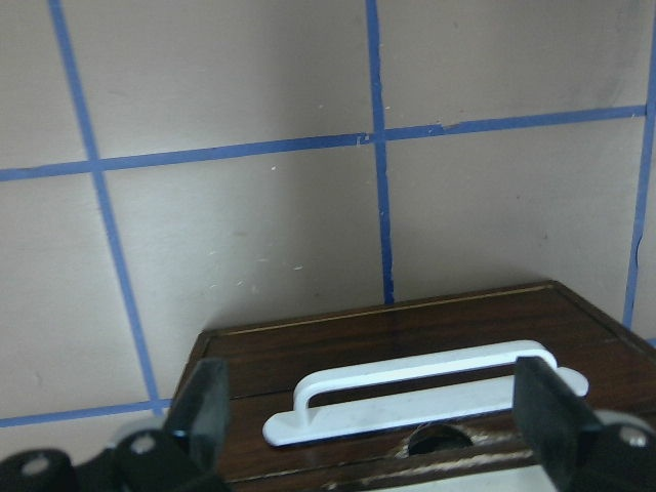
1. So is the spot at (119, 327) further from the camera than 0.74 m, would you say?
No.
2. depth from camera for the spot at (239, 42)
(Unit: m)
Roughly 0.378 m from the viewpoint.
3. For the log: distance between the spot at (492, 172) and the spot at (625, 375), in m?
Roughly 0.193 m.
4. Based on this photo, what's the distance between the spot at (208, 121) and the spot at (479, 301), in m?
~0.287 m
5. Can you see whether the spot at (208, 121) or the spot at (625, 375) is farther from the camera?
My answer is the spot at (208, 121).
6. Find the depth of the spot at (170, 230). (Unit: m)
Roughly 0.420 m from the viewpoint.
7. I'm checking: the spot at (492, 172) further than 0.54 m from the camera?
No.
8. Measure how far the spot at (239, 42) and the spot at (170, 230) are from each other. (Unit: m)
Around 0.167 m.
